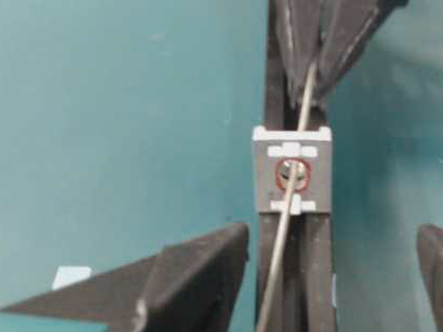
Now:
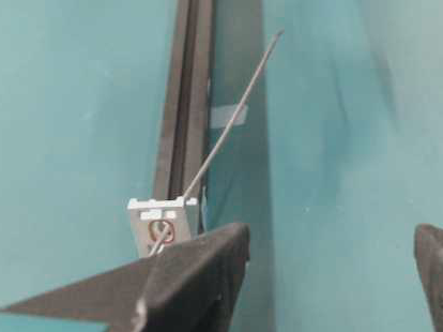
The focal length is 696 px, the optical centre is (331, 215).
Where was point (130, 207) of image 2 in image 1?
[256, 137]
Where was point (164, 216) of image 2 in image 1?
[300, 154]
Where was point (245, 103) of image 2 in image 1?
hidden
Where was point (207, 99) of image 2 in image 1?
hidden
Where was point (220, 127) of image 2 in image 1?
hidden
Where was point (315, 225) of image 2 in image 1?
out of view
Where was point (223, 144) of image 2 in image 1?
hidden
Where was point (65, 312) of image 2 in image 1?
on the gripper
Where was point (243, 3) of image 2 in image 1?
out of view
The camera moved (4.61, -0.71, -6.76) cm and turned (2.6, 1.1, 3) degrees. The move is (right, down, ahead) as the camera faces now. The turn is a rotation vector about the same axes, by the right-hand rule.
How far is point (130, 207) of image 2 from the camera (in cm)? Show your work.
In image 1: (256, 137)
Lens distortion: small
Without the rotation = (256, 137) rotated by (-2.6, -1.1, -3) degrees = (240, 173)
Shift in x = 240 - 130 = 110 px
Pixels from centre = 240 - 331 = -91 px
Depth = (focal length * move right - pixels from centre * move ahead) / shift = (696 * 4.61 - (-91) * (-6.76)) / 110 = (3208.56 - 615.16) / 110 = 2593.4 / 110 = 23.6 cm
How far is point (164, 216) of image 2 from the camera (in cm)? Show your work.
In image 1: (300, 154)
Lens distortion: small
Without the rotation = (300, 154) rotated by (-2.6, -1.1, -3) degrees = (284, 188)
Shift in x = 284 - 164 = 120 px
Pixels from centre = 284 - 331 = -47 px
Depth = (focal length * move right - pixels from centre * move ahead) / shift = (696 * 4.61 - (-47) * (-6.76)) / 120 = (3208.56 - 317.72) / 120 = 2890.84 / 120 = 24.1 cm
